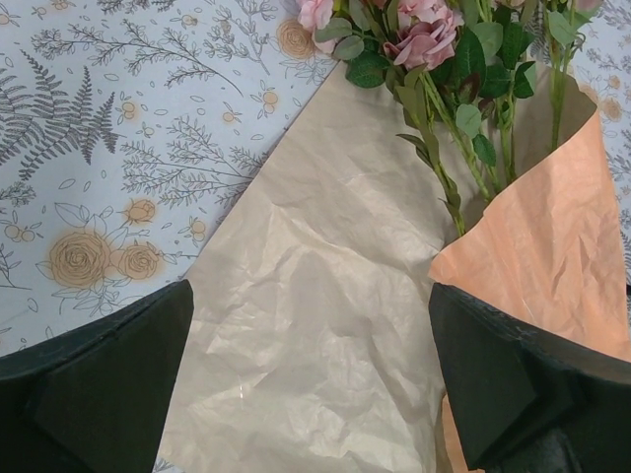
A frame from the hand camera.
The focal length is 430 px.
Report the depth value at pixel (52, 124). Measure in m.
0.317 m.
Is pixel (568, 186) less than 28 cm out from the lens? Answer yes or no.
No.
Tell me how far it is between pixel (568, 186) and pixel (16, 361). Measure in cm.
41.8 cm.
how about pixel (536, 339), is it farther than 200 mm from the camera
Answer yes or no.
No.
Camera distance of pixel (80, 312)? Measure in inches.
12.1 in.
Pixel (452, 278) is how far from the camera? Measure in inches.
15.3 in.
